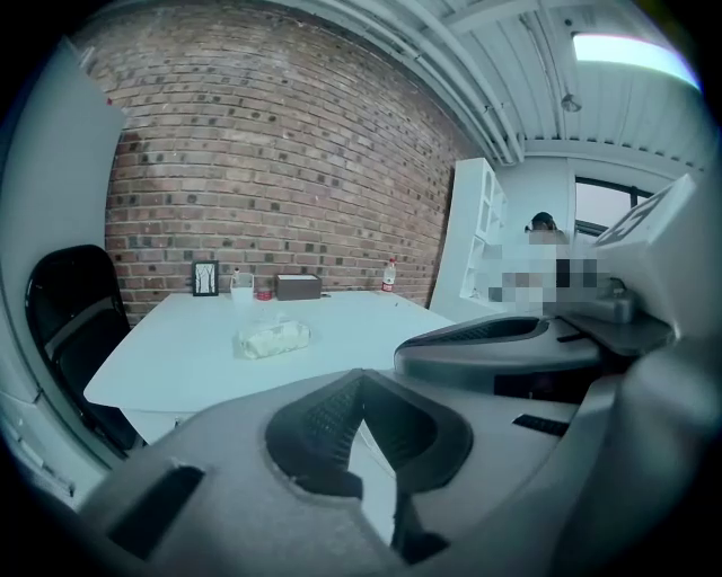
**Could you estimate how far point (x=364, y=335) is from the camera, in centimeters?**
55.0 centimeters

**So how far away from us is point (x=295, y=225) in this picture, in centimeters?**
74.6 centimeters

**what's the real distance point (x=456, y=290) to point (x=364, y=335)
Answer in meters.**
1.042 meters

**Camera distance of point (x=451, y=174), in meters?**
1.266 meters

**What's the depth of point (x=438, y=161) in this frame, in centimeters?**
113.6 centimeters

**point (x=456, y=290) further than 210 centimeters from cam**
No

